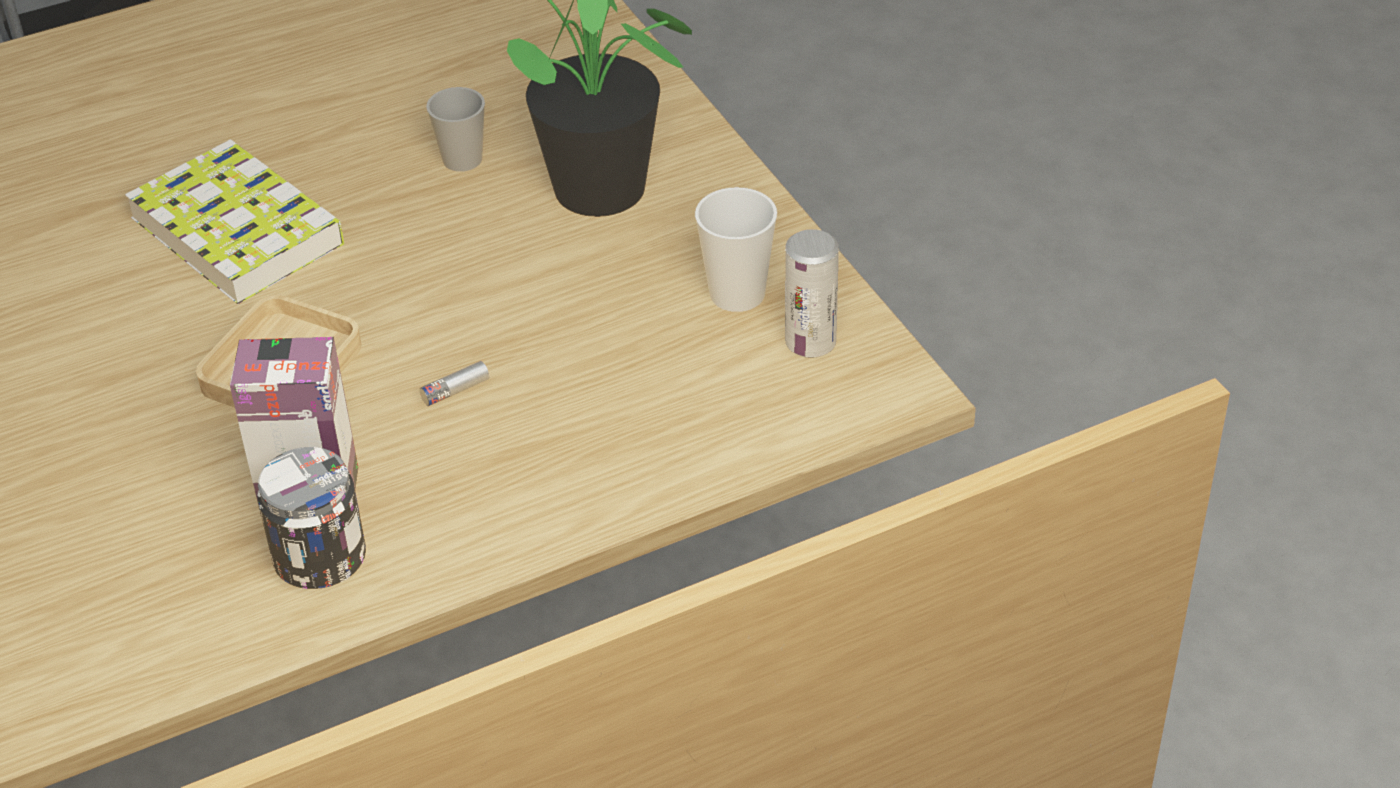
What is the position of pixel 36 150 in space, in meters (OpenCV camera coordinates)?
(-0.770, -0.283, 2.542)

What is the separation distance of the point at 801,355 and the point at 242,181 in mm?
670

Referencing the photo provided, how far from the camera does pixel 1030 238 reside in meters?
3.461

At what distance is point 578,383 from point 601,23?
0.368 meters

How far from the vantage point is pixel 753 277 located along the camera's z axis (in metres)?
2.274

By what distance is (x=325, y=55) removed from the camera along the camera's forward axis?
8.745 ft

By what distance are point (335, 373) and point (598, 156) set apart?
0.455 metres

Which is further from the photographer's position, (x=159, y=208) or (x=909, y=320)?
(x=909, y=320)

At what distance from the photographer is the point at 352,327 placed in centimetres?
227.4

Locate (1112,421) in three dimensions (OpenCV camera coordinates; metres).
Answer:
(0.330, 0.022, 1.754)

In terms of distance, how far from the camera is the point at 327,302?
7.662ft

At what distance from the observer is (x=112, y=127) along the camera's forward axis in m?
2.570

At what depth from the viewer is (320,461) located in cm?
200.8

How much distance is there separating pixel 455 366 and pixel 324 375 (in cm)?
27.8

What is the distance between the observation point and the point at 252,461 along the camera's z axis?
6.753 ft

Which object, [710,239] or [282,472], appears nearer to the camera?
[282,472]

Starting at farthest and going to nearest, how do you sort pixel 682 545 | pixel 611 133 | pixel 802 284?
pixel 682 545, pixel 611 133, pixel 802 284

